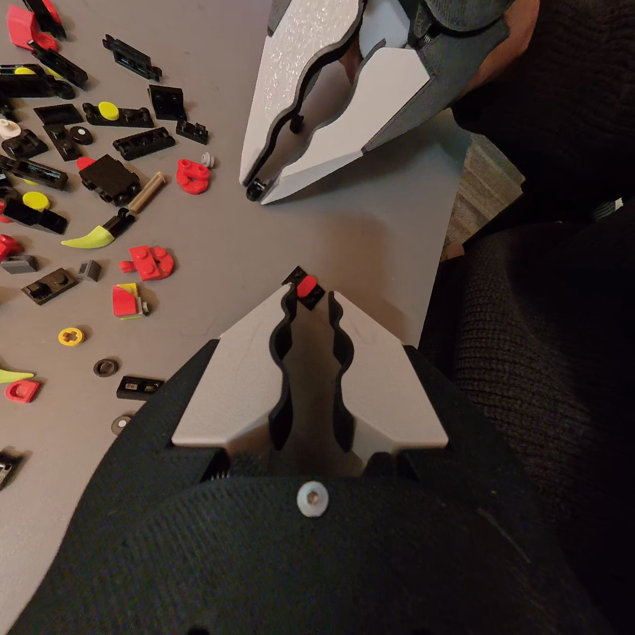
**What's the depth to the spot at pixel (507, 161)?**
194.8 cm

**Could you work out the distance between the black plate at (313, 299) and the grey table at (309, 233)?**
4.6 cm

**depth from camera for the grey table at (309, 233)**
17.7 cm

**Length of the straight line joining the dark knitted garment at (532, 343) and the spot at pixel (196, 93)?**
25.0 cm

**Roughly how far is the spot at pixel (593, 243) from the spot at pixel (207, 194) in the actual scene?**
24.5 cm

**what is distance of the dark knitted garment at (532, 343) to the camera**
15.5 cm

**What depth would a depth sensor at the camera report for the black plate at (313, 299)?**
16.4 cm

